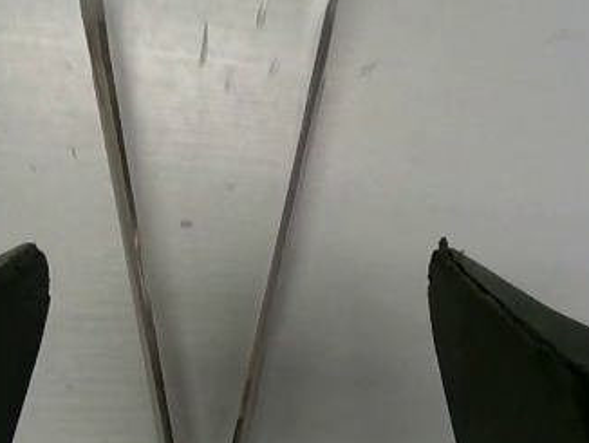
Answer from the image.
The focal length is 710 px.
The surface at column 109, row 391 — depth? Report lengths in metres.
Approx. 0.279 m

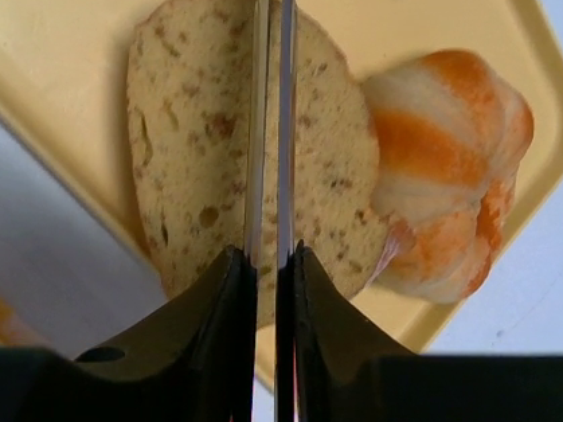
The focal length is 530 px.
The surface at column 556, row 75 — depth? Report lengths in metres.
Approx. 0.273 m

